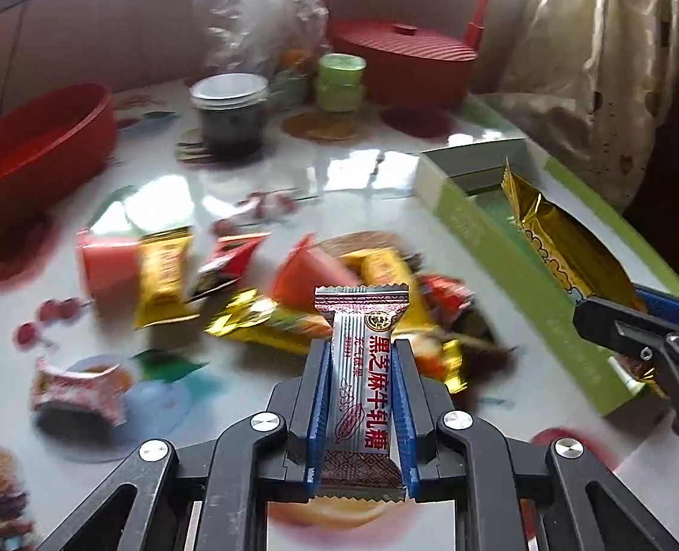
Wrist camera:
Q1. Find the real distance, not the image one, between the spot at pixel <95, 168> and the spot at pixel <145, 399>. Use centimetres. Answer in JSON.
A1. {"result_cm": 25.2}

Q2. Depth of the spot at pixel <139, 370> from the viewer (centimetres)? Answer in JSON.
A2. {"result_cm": 18.6}

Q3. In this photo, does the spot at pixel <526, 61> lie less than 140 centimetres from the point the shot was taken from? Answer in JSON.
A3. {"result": true}

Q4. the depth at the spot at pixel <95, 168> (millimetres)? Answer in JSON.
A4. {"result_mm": 296}

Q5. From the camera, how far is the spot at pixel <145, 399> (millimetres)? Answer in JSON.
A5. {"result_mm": 175}

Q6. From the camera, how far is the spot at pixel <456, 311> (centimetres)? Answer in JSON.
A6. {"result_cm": 20.9}

